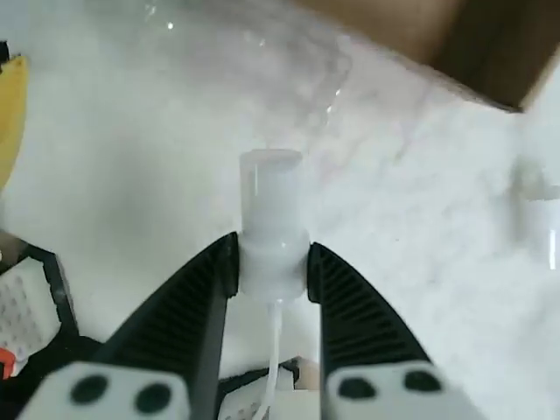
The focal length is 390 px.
### Camera distance of the surface at [204, 43]?
21.0 cm

### Kindly provide the distance between the surface at [389, 17] and the surface at [355, 148].
6.7 cm

### Which one is deeper in the image, the surface at [325, 255] or the surface at [26, 185]?
the surface at [26, 185]

### does the surface at [389, 17] exceed 9 cm in distance from the camera
(Y/N)
Y

